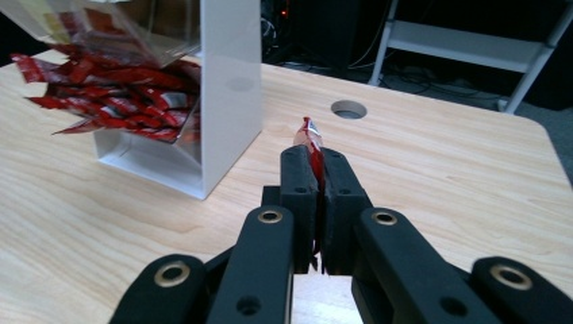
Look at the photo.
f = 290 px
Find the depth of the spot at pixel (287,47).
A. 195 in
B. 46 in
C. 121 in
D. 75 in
D

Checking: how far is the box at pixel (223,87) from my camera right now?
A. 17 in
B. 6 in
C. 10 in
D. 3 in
C

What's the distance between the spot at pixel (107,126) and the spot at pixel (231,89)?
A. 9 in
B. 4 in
B

